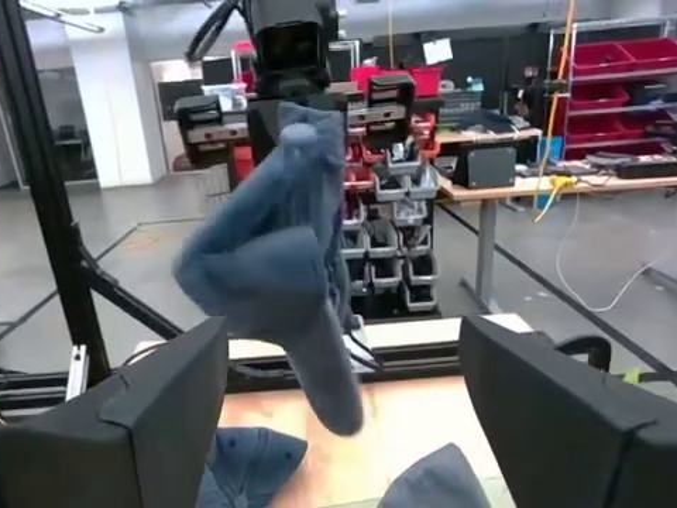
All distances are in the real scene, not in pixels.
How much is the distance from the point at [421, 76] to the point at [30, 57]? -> The distance is about 2.00 m.
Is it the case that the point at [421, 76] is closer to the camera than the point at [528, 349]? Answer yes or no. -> no
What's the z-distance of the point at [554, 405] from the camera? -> 0.07 m.
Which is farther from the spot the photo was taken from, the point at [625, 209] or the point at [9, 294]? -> The point at [625, 209] is the farther one.
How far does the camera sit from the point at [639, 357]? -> Close to 2.36 m.
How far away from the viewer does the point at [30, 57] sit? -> It's 0.54 m away.
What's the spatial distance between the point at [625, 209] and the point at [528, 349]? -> The distance is about 5.32 m.
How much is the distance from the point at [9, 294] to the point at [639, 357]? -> Looks like 4.20 m.
